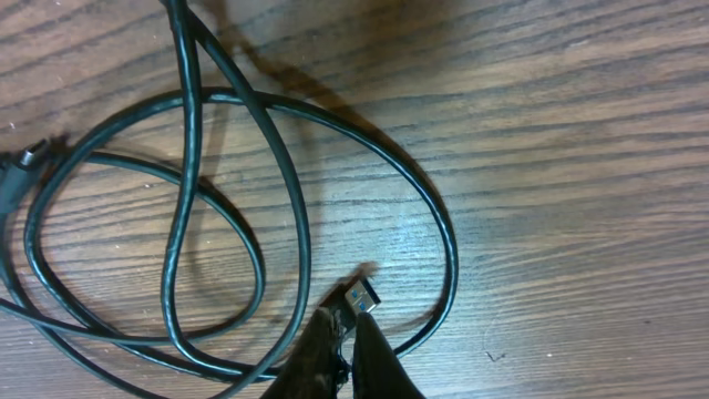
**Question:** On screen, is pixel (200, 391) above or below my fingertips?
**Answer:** Below.

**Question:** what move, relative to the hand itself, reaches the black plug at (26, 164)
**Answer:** Left by 114mm, then up by 30mm, then forward by 45mm.

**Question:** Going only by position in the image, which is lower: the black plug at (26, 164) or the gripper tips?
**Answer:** The gripper tips.

